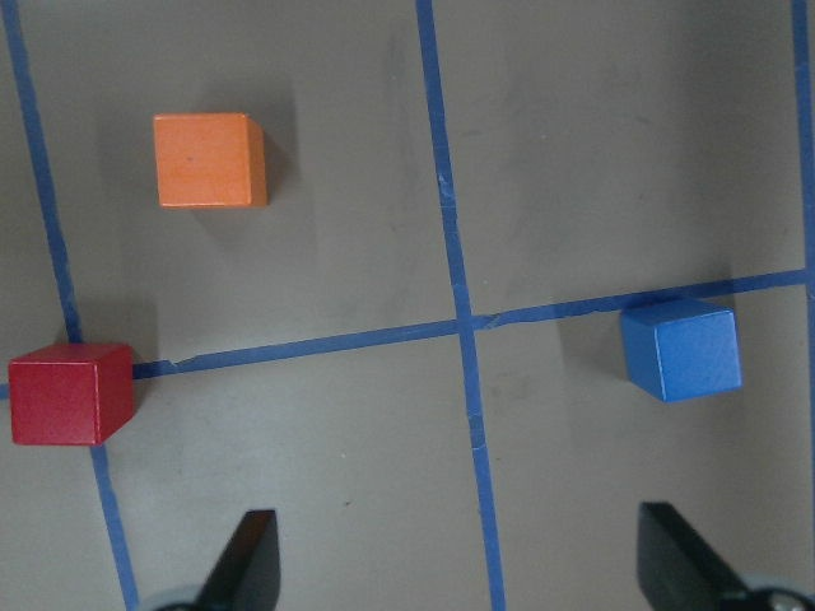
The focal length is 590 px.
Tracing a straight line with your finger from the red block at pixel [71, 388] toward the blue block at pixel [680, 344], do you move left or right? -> right
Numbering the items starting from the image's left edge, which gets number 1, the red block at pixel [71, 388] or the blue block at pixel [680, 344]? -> the red block
